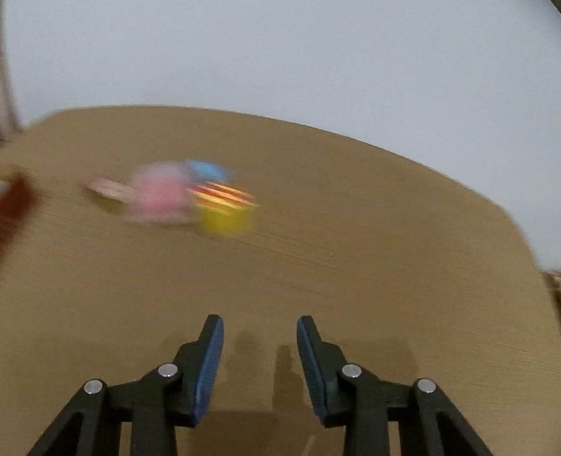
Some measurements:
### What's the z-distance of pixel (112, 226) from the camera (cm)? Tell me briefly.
Seen from the camera, pixel (112, 226) lies at a depth of 19.8 cm.

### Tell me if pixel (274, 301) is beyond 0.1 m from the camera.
yes

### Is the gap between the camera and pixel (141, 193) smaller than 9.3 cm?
no

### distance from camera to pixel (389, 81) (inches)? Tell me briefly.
Looking through the camera, pixel (389, 81) is about 14.6 in away.

